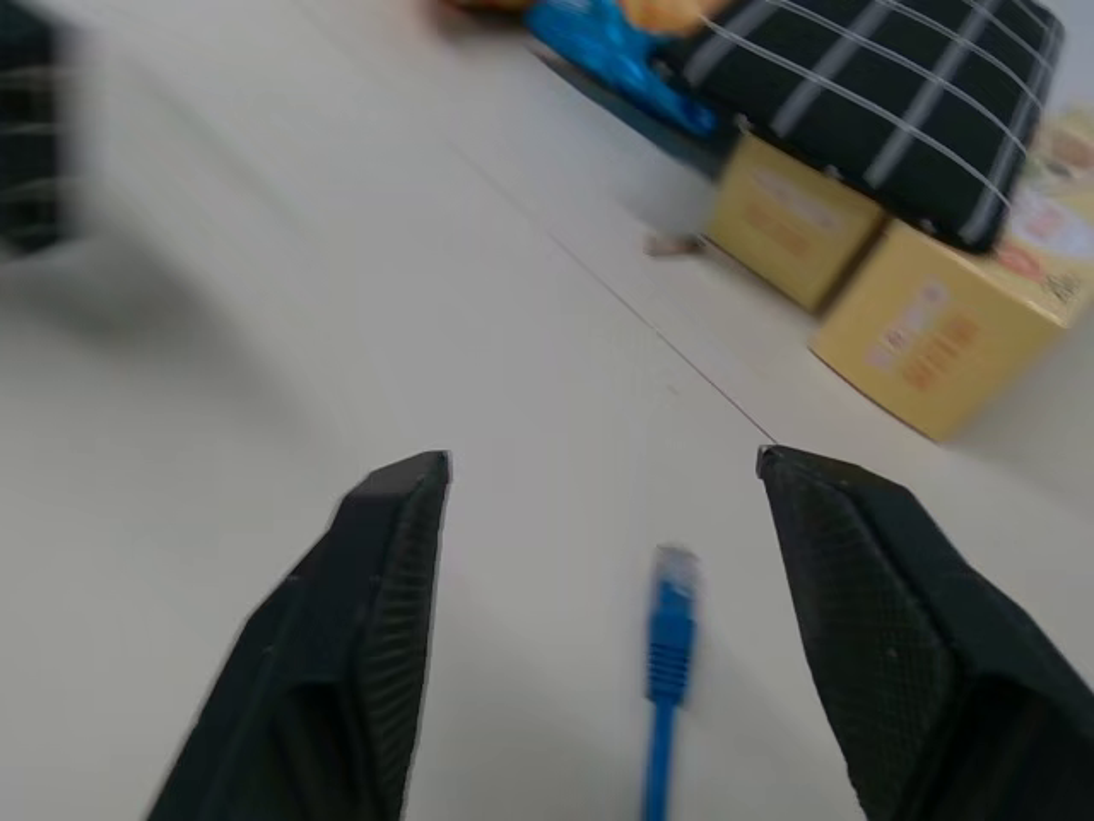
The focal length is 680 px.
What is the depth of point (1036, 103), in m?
0.261
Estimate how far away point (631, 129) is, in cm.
35.9
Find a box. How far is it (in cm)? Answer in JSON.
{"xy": [783, 218], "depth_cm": 26.9}
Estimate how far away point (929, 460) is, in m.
0.263
